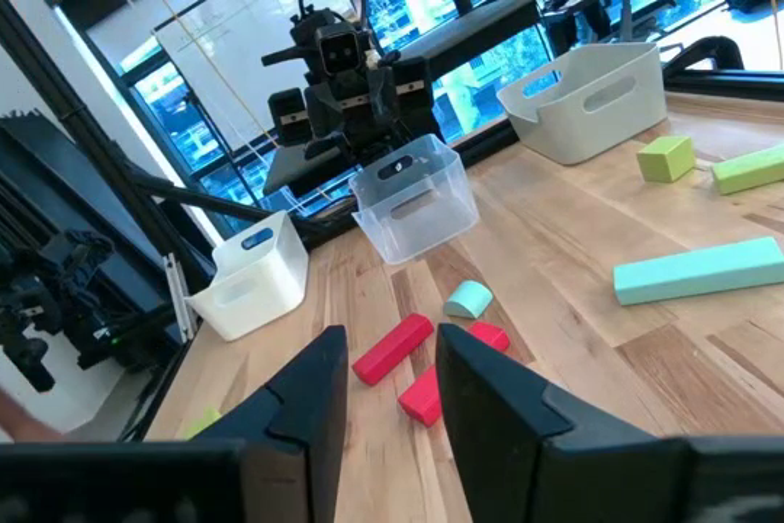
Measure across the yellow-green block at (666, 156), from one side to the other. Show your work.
Actual size ≈ 4.1 cm
Opposite edges: (666, 137), (666, 182)
Size in pixels = 182 − 137 = 45 px
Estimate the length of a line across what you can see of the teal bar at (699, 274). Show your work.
Actual size ≈ 2.9 cm
Opposite edges: (696, 250), (702, 292)
Size in pixels = √((702 − 696)² + (292 − 250)²) = 42 px
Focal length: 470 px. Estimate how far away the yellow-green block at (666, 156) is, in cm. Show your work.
Depth = focal length × actual size ÷ size in pixels = 470 × 4.1 ÷ 45 = 42.8 cm
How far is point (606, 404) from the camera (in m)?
0.27
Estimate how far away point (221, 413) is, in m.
0.48
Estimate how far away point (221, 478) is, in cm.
3.6
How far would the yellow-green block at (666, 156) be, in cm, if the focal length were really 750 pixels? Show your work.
Depth = focal length × actual size ÷ size in pixels = 750 × 4.1 ÷ 45 = 68.3 cm
